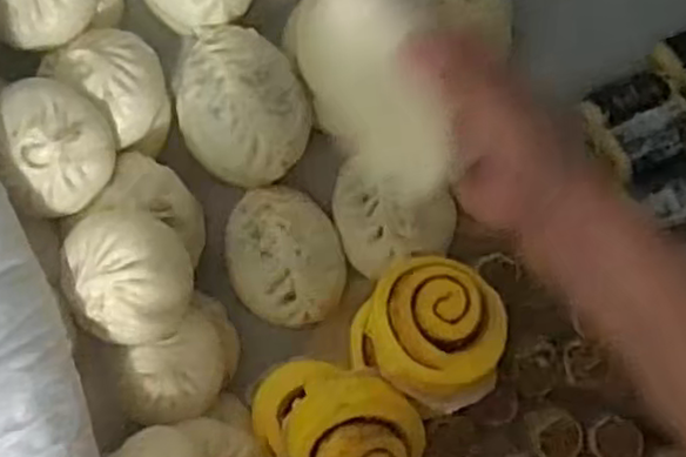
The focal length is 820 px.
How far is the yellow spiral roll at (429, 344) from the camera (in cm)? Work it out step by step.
Endpoints: (349, 334), (508, 334)
True size ~ 11.5 cm
Apparent size = 508 - 349 = 159 px
Depth = focal length * true size / apparent size = 820 * 11.5 / 159 = 59.3 cm
